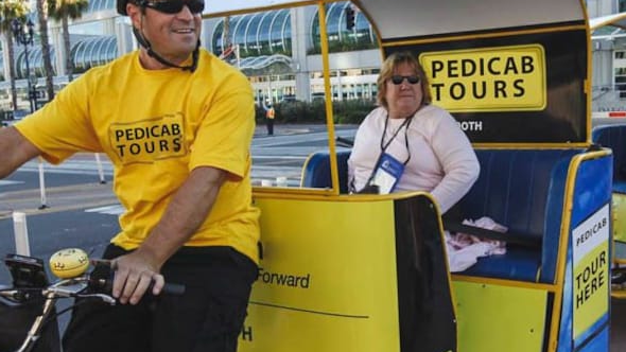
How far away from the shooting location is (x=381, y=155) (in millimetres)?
3505

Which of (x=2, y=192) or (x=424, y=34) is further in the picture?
(x=2, y=192)

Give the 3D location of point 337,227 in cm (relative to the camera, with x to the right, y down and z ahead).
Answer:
(9, 18, 237)

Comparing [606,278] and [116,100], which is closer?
[116,100]

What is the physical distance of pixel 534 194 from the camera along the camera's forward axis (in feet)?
12.3

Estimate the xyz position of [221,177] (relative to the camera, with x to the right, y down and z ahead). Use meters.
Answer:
(-0.27, 0.00, 2.08)

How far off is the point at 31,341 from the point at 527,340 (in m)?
2.12

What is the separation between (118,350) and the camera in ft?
7.43

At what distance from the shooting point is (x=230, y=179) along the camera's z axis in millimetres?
2122

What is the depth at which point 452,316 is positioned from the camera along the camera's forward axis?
2655 mm

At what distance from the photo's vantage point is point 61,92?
237 centimetres

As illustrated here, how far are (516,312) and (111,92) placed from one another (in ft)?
6.61

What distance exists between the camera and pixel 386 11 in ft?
14.1

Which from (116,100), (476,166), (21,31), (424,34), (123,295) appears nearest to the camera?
(123,295)

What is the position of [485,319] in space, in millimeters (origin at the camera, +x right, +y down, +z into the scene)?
(834, 696, 3301)

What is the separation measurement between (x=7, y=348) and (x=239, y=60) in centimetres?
164

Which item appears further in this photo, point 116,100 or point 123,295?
point 116,100

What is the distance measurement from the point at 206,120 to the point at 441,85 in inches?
101

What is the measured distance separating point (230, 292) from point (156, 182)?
0.42 m

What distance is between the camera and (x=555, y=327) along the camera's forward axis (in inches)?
118

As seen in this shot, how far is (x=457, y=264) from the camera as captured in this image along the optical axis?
343cm

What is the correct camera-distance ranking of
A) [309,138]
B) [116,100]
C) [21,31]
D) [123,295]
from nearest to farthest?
[123,295] < [116,100] < [309,138] < [21,31]

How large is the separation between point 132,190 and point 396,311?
3.15 ft
